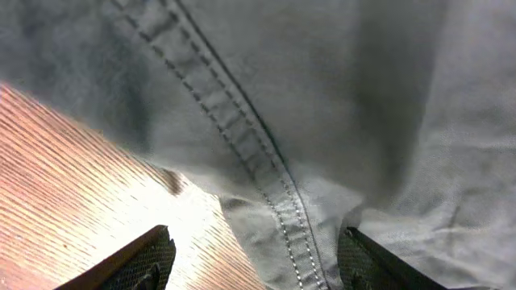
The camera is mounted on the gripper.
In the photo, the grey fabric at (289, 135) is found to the right of the gripper.
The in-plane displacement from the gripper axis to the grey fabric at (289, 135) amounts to 1.1 centimetres to the right and 3.9 centimetres up.
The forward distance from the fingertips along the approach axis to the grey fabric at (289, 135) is 0.6 centimetres.
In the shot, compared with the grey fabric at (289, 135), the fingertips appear lower.
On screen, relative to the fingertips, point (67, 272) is lower.
